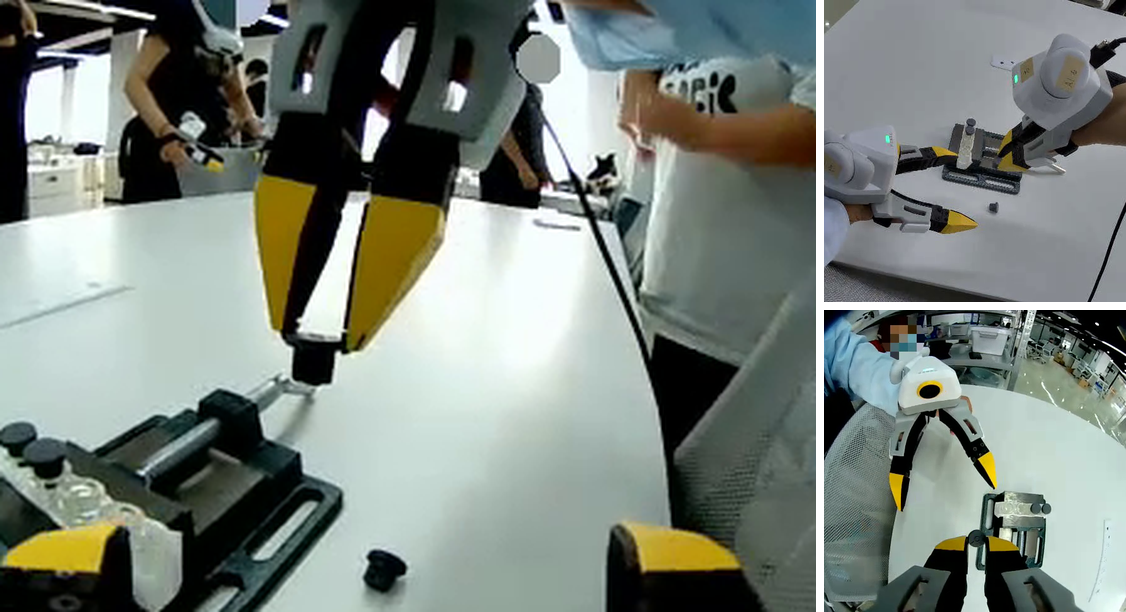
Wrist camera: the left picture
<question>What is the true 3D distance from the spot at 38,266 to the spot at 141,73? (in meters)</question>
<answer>It's about 1.094 m.</answer>
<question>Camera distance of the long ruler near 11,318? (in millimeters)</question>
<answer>Its depth is about 414 mm.</answer>
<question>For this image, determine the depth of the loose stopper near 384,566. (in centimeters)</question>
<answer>19.9 cm or so.</answer>
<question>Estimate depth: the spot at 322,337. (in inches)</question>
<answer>About 6.0 in from the camera.</answer>
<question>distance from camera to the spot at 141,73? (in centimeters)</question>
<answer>I'd say 137.5 cm.</answer>
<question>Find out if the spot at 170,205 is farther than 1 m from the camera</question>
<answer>yes</answer>
